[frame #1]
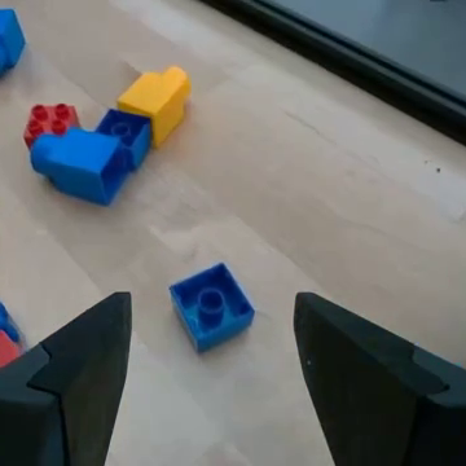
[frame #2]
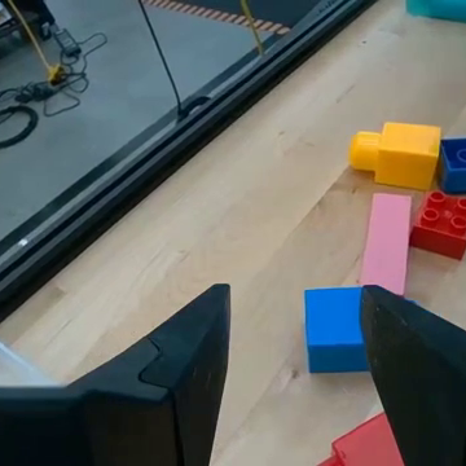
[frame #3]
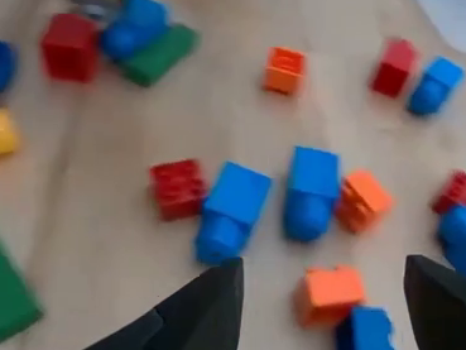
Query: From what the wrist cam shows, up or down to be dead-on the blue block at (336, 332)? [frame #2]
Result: Camera frame says down.
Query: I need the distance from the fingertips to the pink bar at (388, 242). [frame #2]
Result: My estimate: 15.1 centimetres.
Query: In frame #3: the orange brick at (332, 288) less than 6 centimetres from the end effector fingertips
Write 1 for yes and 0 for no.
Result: 0
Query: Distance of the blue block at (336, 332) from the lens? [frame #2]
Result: Its depth is about 19.5 centimetres.
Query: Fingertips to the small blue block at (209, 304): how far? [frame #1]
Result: About 10.4 centimetres straight-line.
